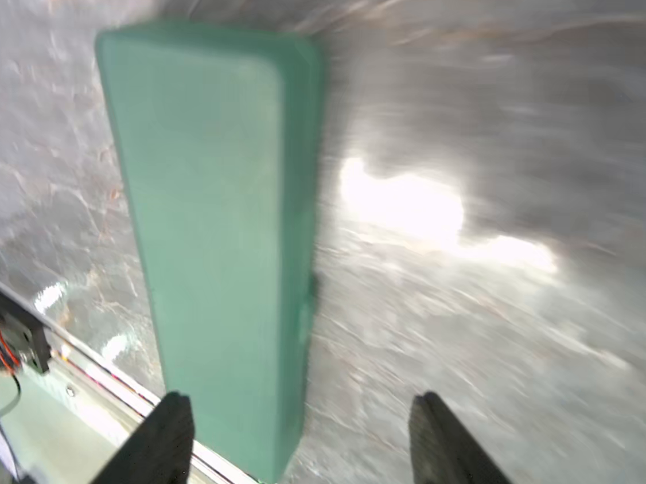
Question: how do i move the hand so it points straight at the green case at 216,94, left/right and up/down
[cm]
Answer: Left by 2.2 cm and up by 6.5 cm.

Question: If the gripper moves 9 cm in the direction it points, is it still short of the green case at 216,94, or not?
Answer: No.

